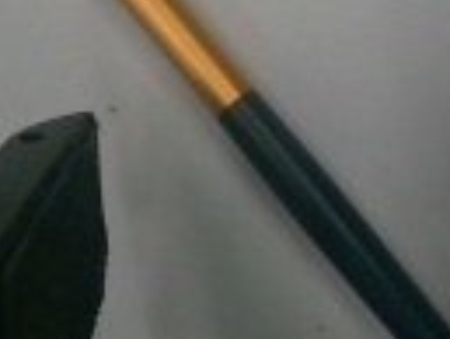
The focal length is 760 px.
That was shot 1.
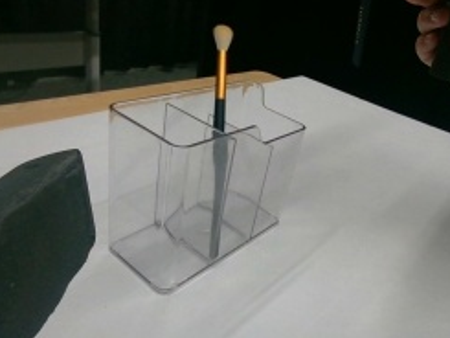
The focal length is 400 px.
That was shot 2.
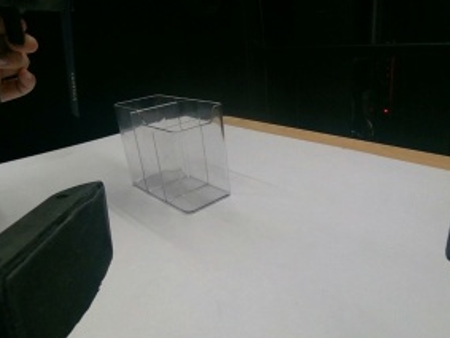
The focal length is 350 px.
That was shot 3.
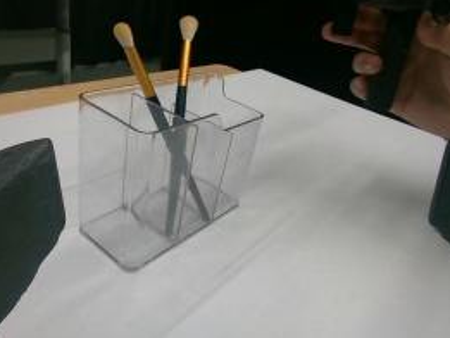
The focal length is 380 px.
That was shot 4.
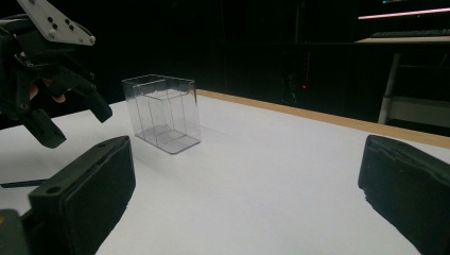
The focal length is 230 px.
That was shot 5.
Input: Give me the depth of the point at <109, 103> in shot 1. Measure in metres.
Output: 0.121 meters
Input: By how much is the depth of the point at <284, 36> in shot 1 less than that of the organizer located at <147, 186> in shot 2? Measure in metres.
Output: 0.107 meters
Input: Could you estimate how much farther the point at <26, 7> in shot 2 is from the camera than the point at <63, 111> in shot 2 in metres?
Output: 1.392 meters
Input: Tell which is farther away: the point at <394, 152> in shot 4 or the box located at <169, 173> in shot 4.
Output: The point at <394, 152> in shot 4
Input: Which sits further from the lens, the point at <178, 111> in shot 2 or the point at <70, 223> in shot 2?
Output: The point at <178, 111> in shot 2
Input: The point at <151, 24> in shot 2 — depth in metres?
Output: 2.598 meters
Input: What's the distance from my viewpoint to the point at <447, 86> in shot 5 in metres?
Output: 1.453 meters
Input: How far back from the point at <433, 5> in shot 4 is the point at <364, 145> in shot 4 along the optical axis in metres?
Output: 0.277 meters
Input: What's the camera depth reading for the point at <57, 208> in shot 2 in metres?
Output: 0.078 meters
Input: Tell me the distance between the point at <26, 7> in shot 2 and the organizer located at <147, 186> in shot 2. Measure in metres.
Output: 1.984 meters
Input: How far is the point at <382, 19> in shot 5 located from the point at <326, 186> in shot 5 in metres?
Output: 1.647 meters
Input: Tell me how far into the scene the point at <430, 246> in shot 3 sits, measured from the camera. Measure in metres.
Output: 0.262 meters
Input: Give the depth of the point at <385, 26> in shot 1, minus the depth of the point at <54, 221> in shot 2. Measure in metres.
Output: 0.038 meters
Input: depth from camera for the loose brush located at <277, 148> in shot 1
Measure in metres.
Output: 0.114 meters
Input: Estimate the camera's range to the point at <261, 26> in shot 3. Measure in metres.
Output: 1.531 meters
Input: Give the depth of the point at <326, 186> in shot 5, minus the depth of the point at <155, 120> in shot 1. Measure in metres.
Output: 0.141 meters
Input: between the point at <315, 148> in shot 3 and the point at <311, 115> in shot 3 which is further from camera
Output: The point at <311, 115> in shot 3
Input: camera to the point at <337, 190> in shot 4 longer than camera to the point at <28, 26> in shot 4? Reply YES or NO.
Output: NO
